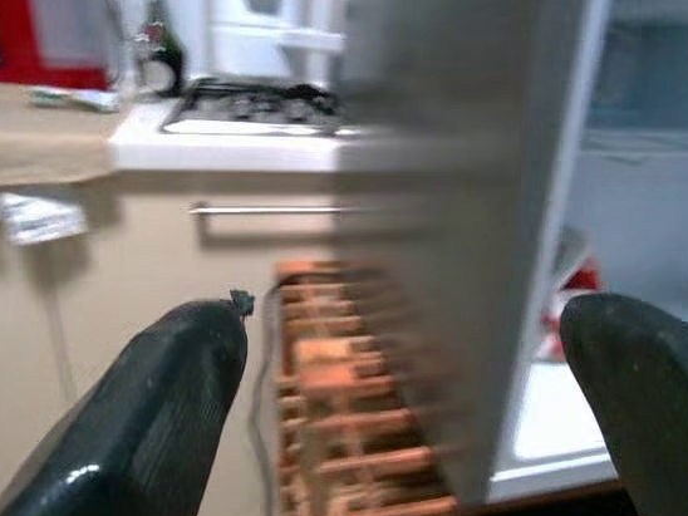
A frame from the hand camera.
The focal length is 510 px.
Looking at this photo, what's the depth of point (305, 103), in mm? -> 850mm.
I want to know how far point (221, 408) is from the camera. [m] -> 0.088m.
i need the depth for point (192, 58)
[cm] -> 106.8cm.
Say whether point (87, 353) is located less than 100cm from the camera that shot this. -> Yes.
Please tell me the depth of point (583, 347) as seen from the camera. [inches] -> 3.6in.
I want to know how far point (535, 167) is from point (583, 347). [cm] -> 19.8cm.
